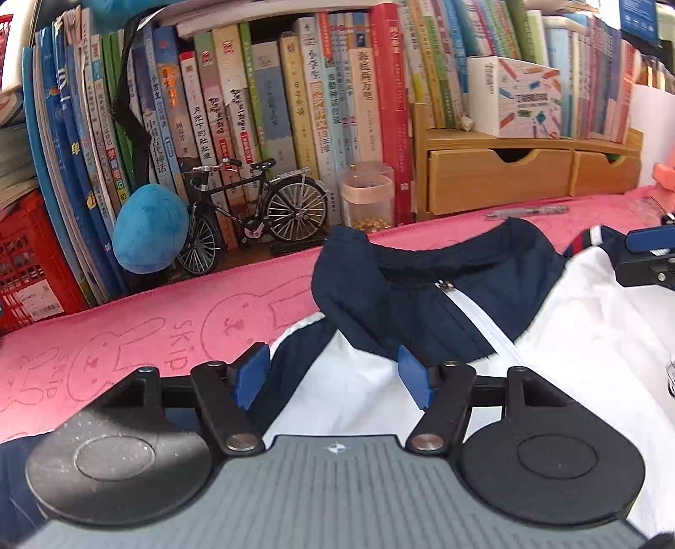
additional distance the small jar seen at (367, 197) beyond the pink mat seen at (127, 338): 7.7 cm
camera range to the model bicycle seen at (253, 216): 29.2 cm
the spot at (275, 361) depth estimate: 15.7 cm
